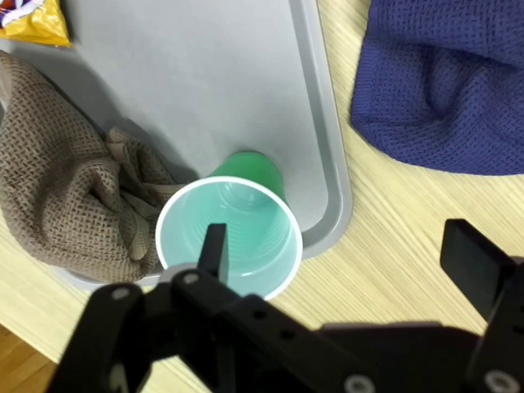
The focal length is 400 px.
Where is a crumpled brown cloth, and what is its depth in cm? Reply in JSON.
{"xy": [66, 186], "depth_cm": 30.5}
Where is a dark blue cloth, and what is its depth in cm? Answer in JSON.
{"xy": [480, 98], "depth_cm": 27.5}
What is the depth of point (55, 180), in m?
0.31
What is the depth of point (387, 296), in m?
0.39
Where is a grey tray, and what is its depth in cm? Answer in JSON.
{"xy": [213, 71], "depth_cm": 32.7}
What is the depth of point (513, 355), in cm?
7.5
